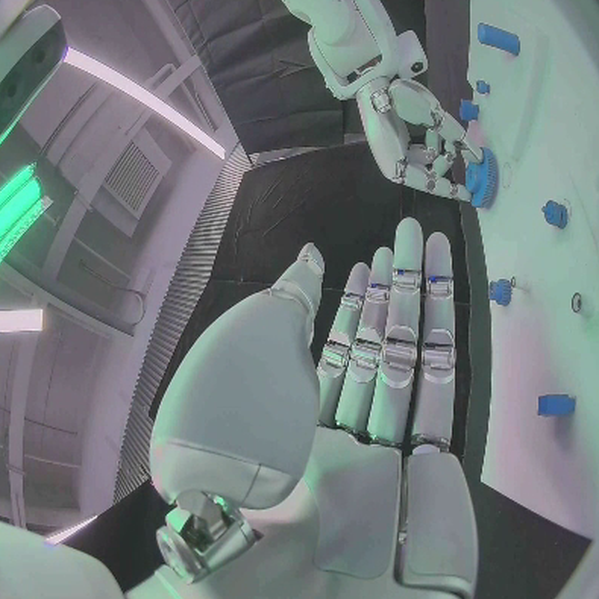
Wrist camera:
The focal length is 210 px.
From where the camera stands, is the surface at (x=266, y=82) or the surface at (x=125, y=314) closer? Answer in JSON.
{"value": "surface at (x=266, y=82)"}

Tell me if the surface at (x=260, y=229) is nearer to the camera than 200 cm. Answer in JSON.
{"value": true}

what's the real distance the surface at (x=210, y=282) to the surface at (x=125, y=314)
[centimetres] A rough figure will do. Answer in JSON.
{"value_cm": 108}

